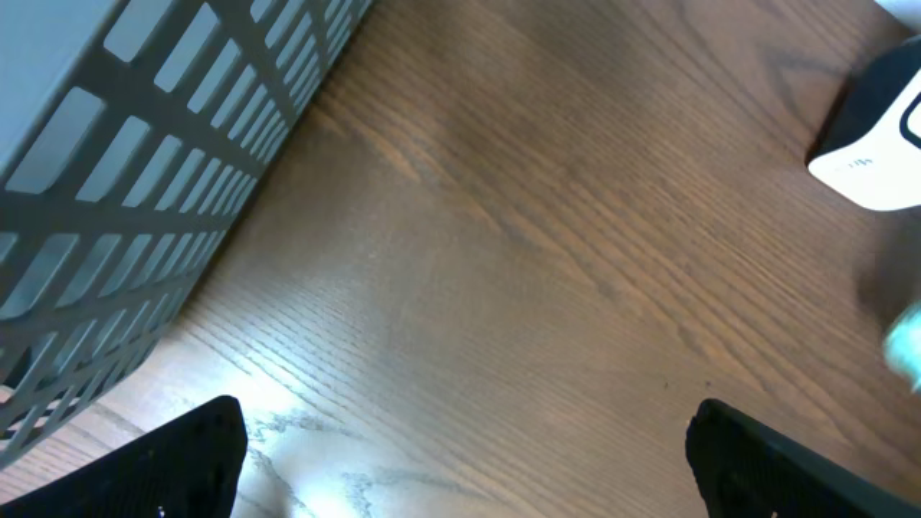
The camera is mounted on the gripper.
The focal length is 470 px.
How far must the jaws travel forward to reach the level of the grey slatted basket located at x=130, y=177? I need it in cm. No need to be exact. 7 cm.
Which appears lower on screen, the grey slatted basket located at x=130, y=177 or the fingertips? The fingertips.
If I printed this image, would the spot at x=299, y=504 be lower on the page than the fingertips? Yes.
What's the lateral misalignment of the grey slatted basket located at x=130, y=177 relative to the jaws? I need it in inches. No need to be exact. 4 in to the left.
